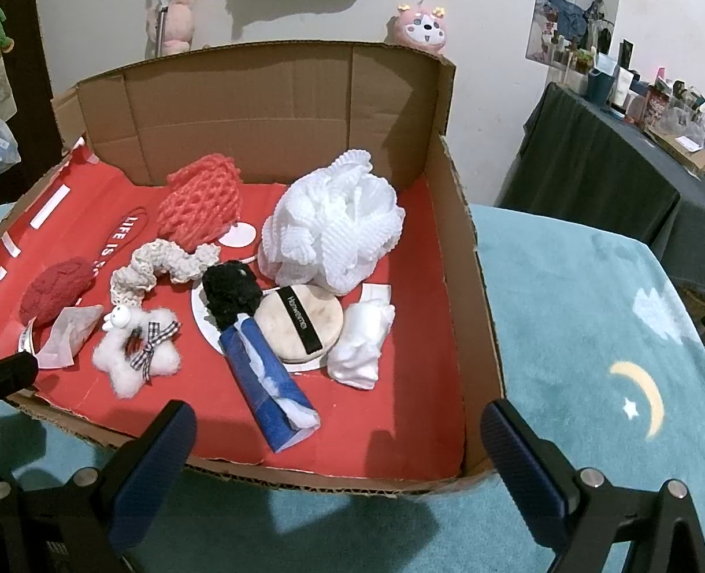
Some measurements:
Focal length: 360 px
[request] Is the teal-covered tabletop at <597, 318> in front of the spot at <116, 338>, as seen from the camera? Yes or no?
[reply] no
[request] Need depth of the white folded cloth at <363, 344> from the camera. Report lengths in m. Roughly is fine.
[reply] It's roughly 0.18 metres from the lens.
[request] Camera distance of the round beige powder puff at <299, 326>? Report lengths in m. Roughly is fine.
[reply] 0.20 metres or so.
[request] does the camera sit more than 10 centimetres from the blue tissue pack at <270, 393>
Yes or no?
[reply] yes
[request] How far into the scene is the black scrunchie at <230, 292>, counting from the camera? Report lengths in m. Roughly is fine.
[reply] Approximately 0.19 metres.
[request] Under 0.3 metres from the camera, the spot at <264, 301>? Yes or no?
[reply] yes
